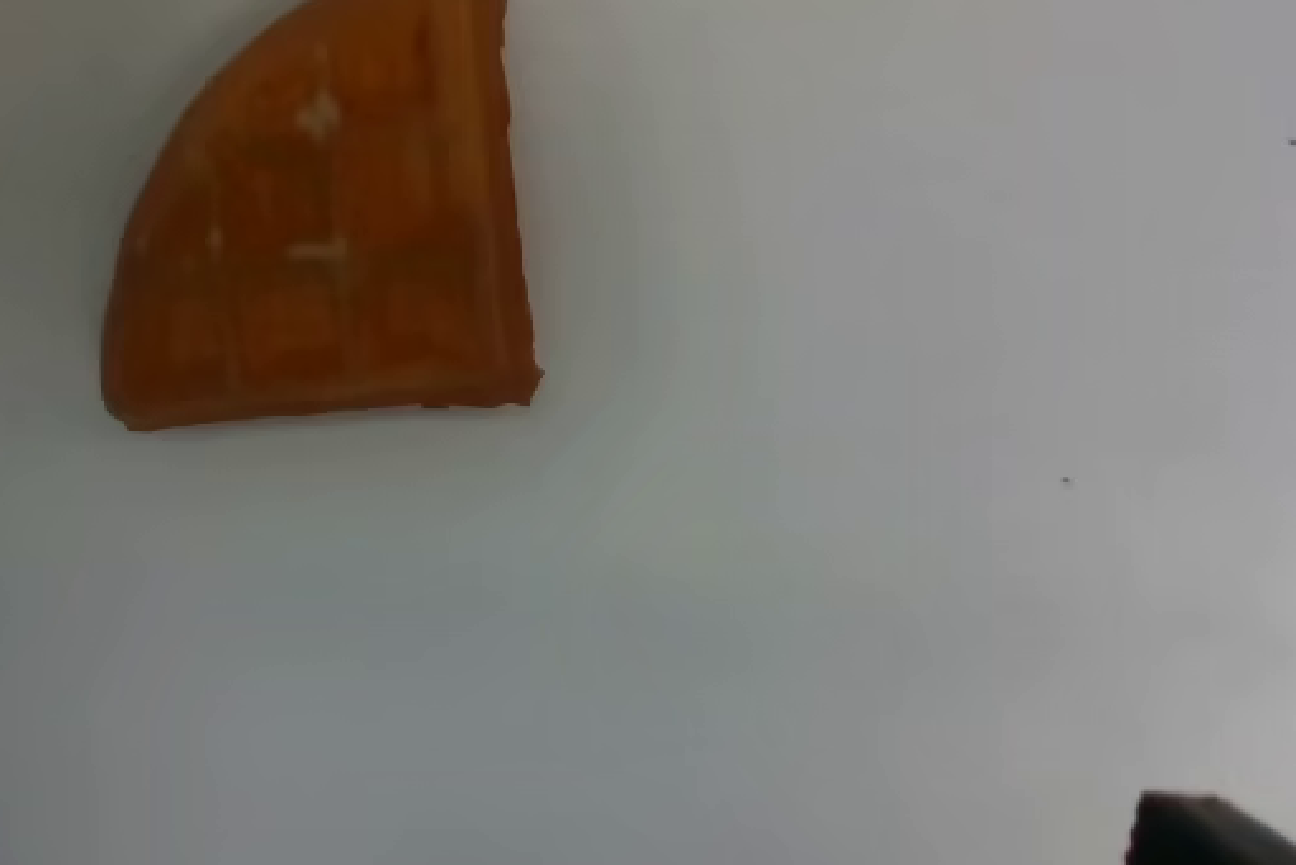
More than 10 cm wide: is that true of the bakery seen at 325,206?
no
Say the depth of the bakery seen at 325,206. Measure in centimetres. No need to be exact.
28 cm
